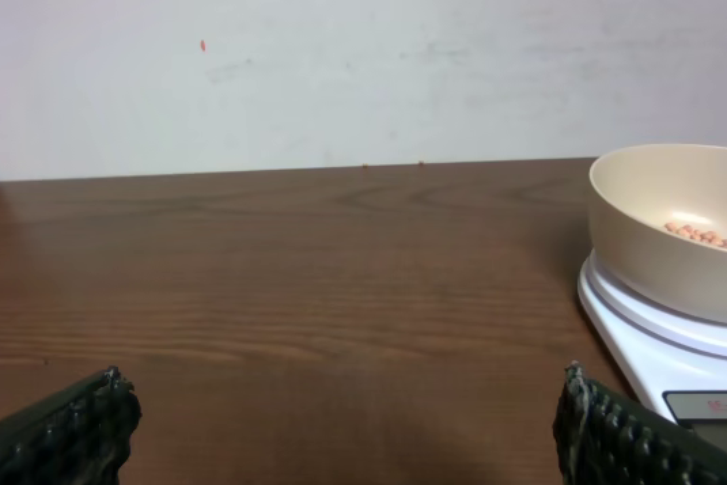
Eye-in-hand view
Operator: I need to line up with the scale at (701, 366). How far sideways? [millimetres] Leave out the unit. Positive means right.
Robot: 215
Operator: Along the approach direction, how far is the bowl at (707, 188) past the fingertips? [millimetres] Leave out the unit.
Robot: 263
Operator: Horizontal alignment with the bowl at (707, 188) requires moving which way, left or right?
Robot: right
Operator: Let me know the depth of the scale at (701, 366). [millimetres] Leave out the unit.
Robot: 266
